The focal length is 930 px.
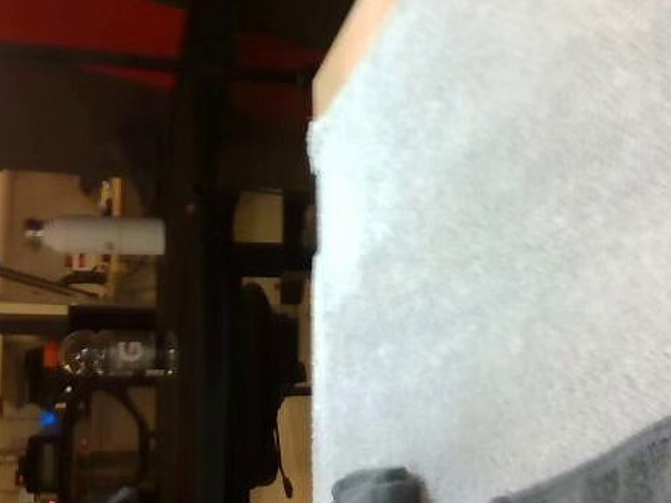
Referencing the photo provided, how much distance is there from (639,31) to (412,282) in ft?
0.700

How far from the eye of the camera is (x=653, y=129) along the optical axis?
0.270m

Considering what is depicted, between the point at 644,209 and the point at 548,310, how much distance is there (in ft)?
0.219

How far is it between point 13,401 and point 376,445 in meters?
3.343

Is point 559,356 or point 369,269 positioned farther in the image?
point 369,269

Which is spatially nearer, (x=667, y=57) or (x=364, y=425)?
(x=667, y=57)

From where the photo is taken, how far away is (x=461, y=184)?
0.404 m

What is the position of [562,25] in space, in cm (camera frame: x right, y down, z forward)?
(7.7, -7.7, 31.9)

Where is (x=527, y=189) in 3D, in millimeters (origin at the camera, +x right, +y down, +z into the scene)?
(71, -23, 345)

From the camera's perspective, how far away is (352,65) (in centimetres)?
55.7

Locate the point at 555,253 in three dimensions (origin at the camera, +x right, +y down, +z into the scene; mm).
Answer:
(77, 1, 325)

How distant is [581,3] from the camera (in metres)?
0.306

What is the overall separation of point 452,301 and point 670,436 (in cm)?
16.5

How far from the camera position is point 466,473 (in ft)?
1.319

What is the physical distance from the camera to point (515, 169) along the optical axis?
35.5 centimetres

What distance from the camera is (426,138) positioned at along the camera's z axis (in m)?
0.444

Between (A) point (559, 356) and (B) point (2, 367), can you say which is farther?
(B) point (2, 367)

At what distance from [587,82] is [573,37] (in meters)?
0.018

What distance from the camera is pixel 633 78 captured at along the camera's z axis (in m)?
0.279

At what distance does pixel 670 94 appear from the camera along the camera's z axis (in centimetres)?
26.2

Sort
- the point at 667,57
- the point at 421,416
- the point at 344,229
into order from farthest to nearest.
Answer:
the point at 344,229
the point at 421,416
the point at 667,57

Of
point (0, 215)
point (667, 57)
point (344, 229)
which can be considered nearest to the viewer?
point (667, 57)

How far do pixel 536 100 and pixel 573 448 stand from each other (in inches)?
4.89
